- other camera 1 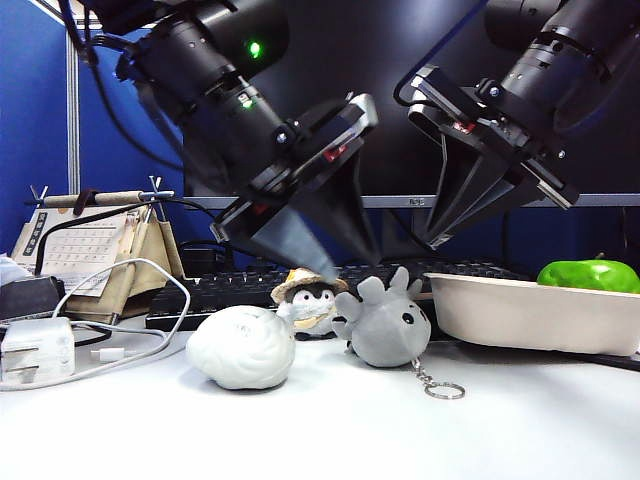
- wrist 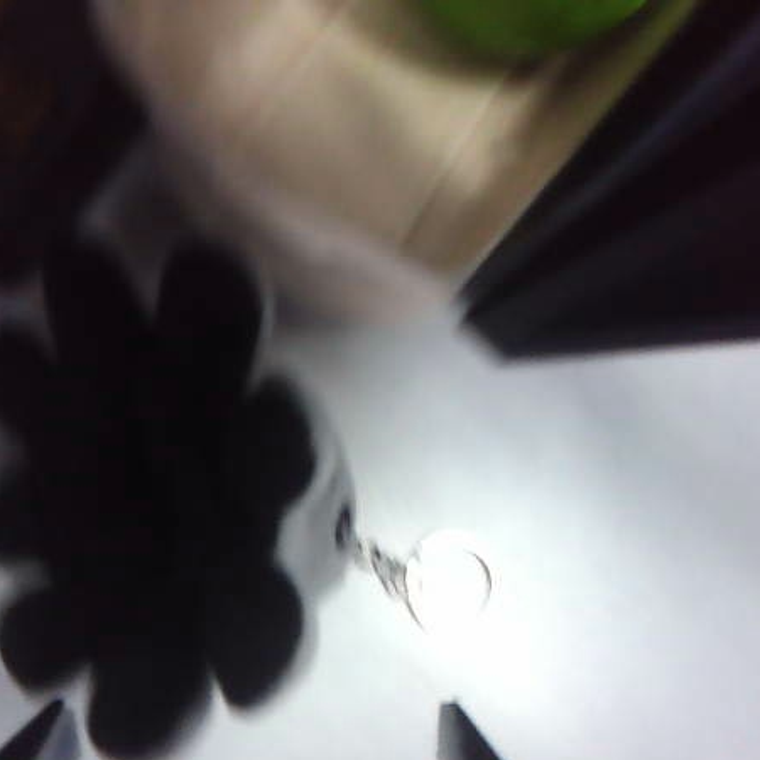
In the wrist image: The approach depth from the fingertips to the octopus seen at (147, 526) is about 43 mm.
